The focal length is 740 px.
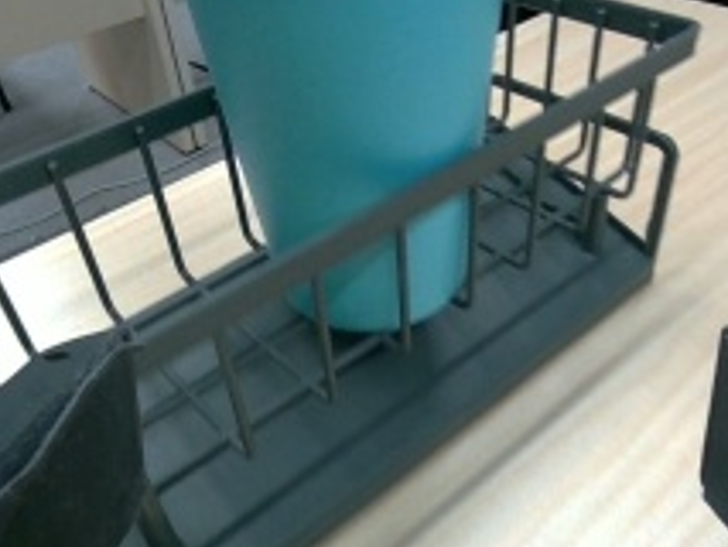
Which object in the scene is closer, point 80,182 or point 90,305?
point 90,305

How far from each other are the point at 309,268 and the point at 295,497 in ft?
0.273

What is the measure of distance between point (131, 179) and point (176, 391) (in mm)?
1585

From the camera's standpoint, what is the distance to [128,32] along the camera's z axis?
1.645 metres

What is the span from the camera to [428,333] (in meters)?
0.256

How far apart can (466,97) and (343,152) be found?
0.106 ft

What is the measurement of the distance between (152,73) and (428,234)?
159.7 centimetres

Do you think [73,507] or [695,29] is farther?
[695,29]

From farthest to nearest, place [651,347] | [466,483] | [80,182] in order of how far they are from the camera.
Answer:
[80,182], [651,347], [466,483]

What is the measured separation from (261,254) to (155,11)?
55.98 inches

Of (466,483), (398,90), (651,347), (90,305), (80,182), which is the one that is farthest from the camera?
(80,182)

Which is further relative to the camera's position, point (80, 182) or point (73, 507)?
point (80, 182)

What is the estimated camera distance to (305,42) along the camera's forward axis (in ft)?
0.514

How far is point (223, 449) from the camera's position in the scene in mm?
220

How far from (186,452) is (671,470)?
5.94 inches

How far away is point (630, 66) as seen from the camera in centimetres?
22.2

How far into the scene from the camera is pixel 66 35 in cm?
144.6

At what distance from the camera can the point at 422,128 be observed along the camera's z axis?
0.175 metres

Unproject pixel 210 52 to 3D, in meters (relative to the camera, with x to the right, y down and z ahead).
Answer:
(-0.036, -0.051, 0.176)

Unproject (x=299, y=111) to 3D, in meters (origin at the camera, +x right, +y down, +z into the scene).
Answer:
(-0.015, -0.036, 0.169)

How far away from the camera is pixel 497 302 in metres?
0.267

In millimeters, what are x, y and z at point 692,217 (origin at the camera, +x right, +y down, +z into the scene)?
(147, -25, 332)

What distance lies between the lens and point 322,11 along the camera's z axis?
0.152 meters
